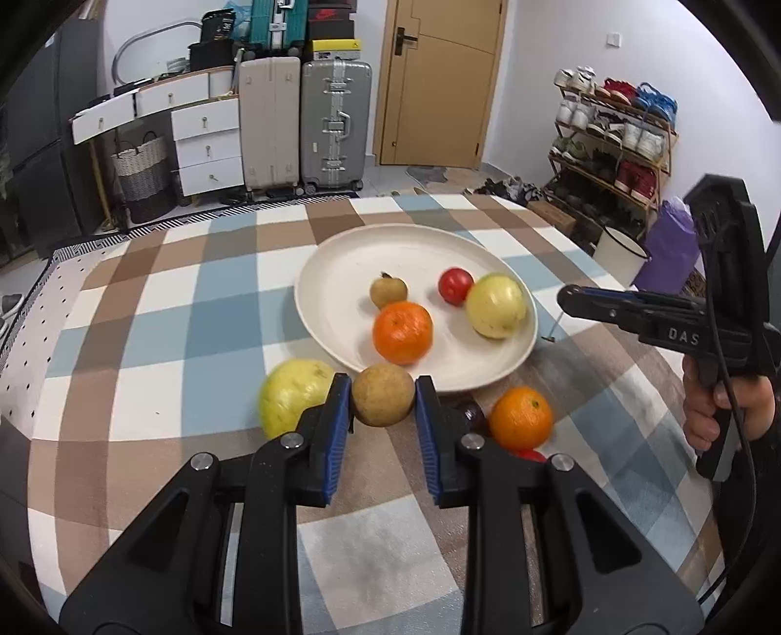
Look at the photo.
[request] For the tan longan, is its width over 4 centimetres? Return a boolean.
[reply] False
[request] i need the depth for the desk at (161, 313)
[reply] 22 centimetres.
